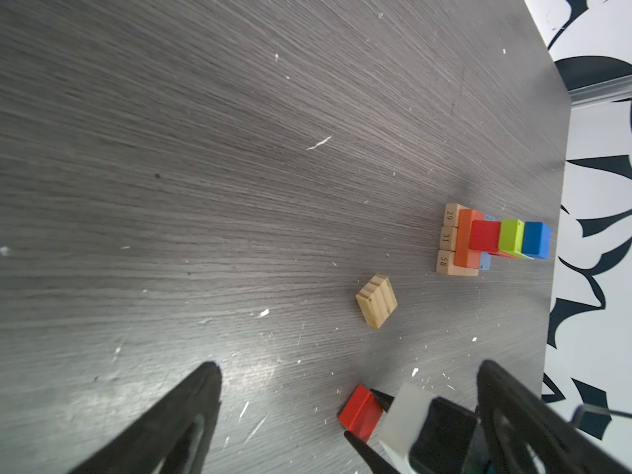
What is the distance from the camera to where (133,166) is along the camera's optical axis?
137 millimetres

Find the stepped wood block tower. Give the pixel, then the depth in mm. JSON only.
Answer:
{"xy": [491, 240], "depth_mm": 250}

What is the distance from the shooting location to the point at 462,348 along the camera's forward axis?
333 mm

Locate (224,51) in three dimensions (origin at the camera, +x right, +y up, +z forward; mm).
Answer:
(-51, 98, 153)

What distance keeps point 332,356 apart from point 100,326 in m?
0.15

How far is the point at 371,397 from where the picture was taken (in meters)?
0.22

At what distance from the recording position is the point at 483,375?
86 mm

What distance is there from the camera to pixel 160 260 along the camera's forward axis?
5.78 inches

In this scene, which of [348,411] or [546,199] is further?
[546,199]

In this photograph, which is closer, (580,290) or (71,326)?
(71,326)

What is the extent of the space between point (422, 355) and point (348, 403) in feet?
0.35

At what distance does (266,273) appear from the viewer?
17.8cm

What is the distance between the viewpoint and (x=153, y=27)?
0.445ft

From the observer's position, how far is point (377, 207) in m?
0.23

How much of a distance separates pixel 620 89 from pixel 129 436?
93.8cm

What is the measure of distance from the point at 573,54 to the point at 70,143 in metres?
0.81

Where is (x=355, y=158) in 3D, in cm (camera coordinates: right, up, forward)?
(3.3, 6.0, 21.0)

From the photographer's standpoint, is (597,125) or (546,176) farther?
(597,125)
